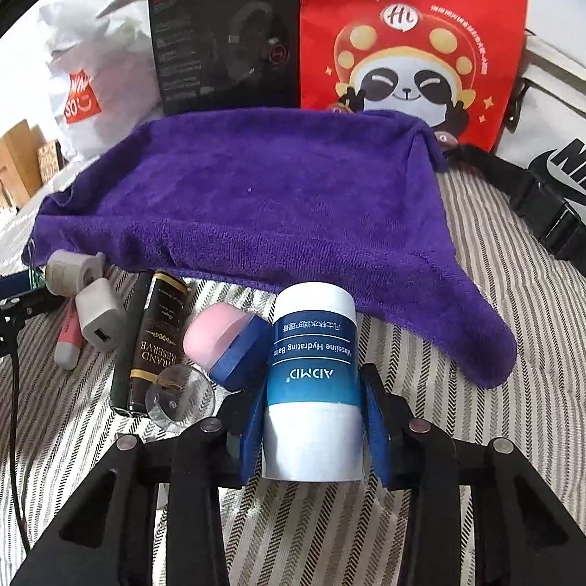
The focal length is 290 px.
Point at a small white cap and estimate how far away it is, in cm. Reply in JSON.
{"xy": [305, 296], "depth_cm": 10.8}
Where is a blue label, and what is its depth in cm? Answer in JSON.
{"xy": [313, 352], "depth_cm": 9.4}
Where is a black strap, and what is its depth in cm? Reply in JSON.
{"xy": [550, 218], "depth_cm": 17.4}
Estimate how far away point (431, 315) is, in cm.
12.5
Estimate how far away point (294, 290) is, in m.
0.11
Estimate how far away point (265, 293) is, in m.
0.15
